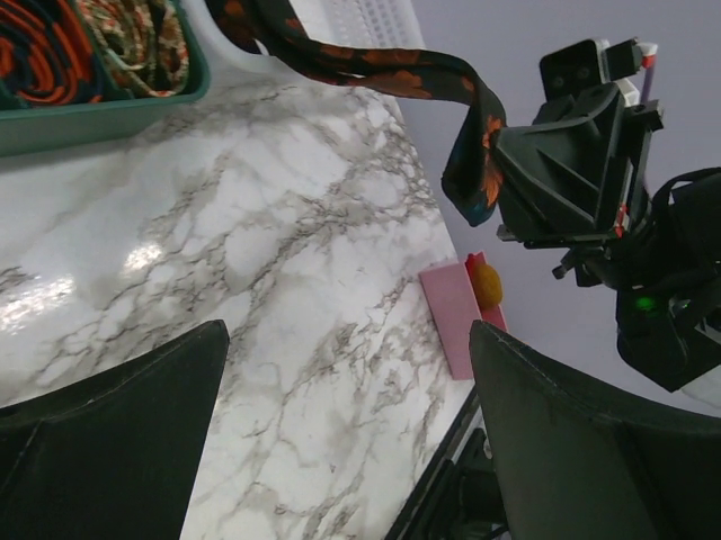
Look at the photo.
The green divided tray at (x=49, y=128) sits 22.2 cm from the gripper's fingertips.
